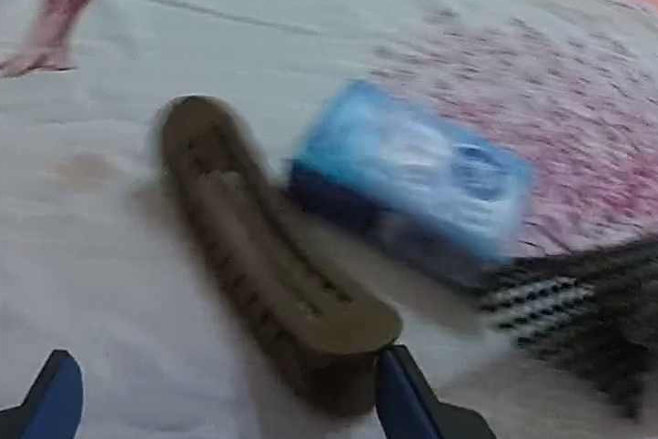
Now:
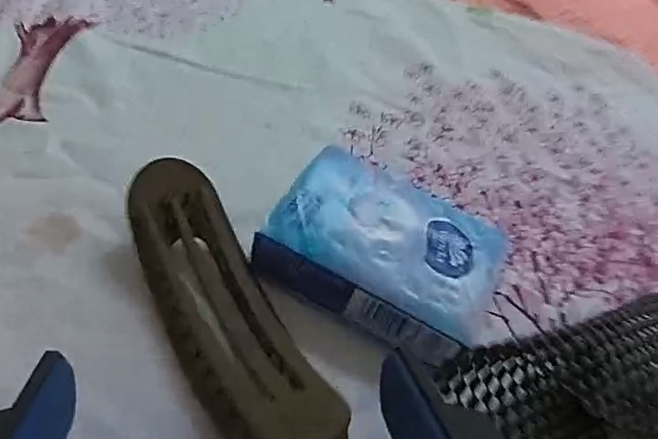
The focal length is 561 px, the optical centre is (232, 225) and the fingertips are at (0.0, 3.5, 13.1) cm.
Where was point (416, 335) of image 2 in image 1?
[451, 254]
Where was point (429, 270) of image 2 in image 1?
[461, 194]
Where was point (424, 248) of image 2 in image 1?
[456, 173]
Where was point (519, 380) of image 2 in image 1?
[555, 303]
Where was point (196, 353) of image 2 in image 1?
[236, 277]
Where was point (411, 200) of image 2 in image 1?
[441, 130]
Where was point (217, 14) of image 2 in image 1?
out of view
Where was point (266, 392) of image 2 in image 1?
[311, 308]
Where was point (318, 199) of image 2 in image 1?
[347, 129]
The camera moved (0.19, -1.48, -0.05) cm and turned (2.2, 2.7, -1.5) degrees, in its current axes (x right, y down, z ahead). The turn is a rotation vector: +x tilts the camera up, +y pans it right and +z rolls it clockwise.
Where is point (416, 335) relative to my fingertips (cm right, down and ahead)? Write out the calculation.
Match in image 1: (451, 254)
Lens distortion: small
With the camera's turn undone = (451, 254) rotated by (-2.2, -2.7, 1.5) degrees = (421, 280)
Disparity in y = 280 − 335 = -55 px
Pixels from centre = 280 − 225 = 55 px
Depth = (focal length × move down − pixels from centre × move ahead) / disparity = (561 × (-1.48) − 55 × (-0.05)) / (-55) = (-830.28 − (-2.75)) / (-55) = -827.53 / (-55) = 15.0 cm
Right of the camera ≈ 5.2 cm
Down from the camera ≈ 3.1 cm
Offset = (right, down, depth) − fingertips = (5.2, 3.1, 15.0) − (0.0, 3.5, 13.1) = (5.2, -0.4, 1.9) cm
If I closed now, would that point be between the fingertips? no
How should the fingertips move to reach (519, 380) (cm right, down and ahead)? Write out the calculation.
Match in image 1: (555, 303)
Lens distortion: too large to triangulate
Depth by eye ≈ 14.0 cm
Right of the camera ≈ 8.2 cm
Down from the camera ≈ 4.4 cm
Offset = (right, down, depth) − fingertips = (8.2, 4.4, 14.0) − (0.0, 3.5, 13.1) = (8.2, 0.9, 0.9) cm
If I closed now, would that point be between the fingertips? no
